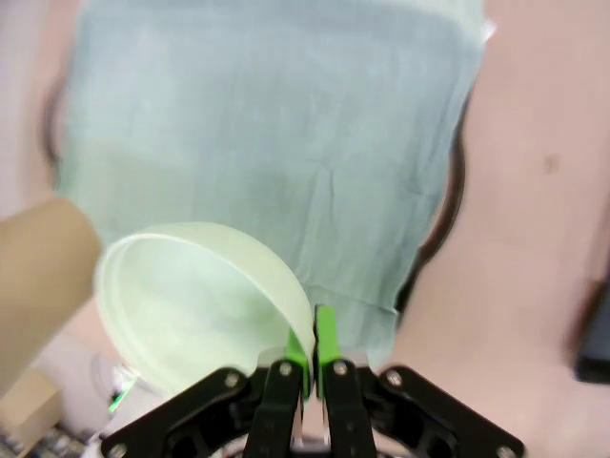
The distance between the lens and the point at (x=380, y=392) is 10.0 centimetres.
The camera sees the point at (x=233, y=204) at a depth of 30.1 centimetres.
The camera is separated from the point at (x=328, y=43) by 25.1 centimetres.
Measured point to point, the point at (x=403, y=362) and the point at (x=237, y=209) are 21.6 centimetres apart.
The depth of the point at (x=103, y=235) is 33.6 centimetres.
